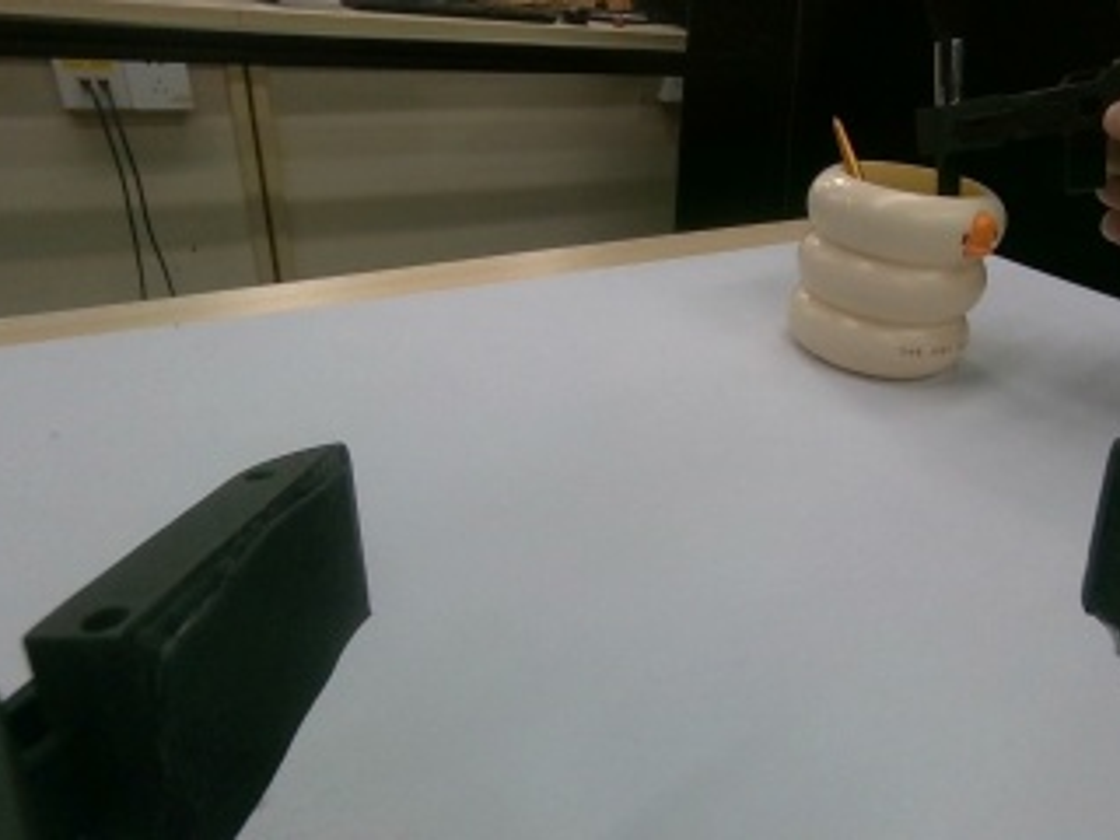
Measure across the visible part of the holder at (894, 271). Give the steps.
Real span ≈ 9.5 cm
Edge pixels: (806, 233), (982, 292)
Span in the image = √((982 − 806)² + (292 − 233)²) = 186 px
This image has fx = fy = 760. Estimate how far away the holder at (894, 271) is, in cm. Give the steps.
Depth = focal length × real span / span in the image = 760 × 9.5 / 186 = 38.8 cm
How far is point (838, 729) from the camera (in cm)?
21.1
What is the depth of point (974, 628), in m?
0.25
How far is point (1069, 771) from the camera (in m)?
0.21
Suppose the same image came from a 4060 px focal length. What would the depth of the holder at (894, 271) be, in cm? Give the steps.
Depth = focal length × real span / span in the image = 4060 × 9.5 / 186 = 207.4 cm
